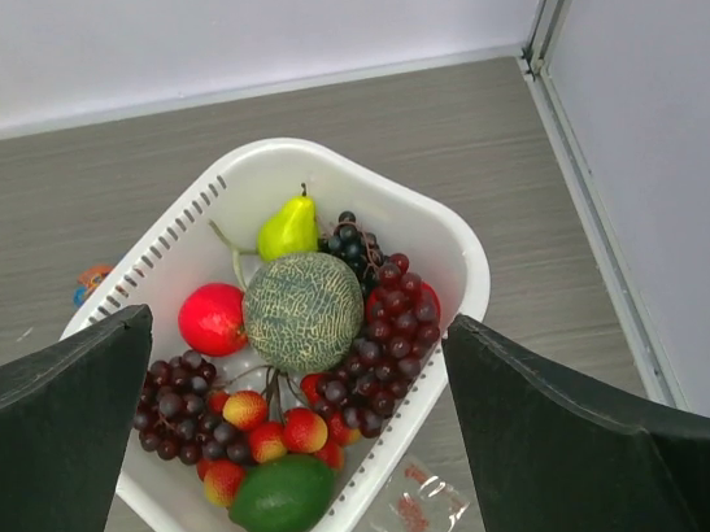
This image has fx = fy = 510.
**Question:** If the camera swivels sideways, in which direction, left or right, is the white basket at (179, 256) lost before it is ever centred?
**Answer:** right

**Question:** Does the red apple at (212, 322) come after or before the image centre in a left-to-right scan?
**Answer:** before

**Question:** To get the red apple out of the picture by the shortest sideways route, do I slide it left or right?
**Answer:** left

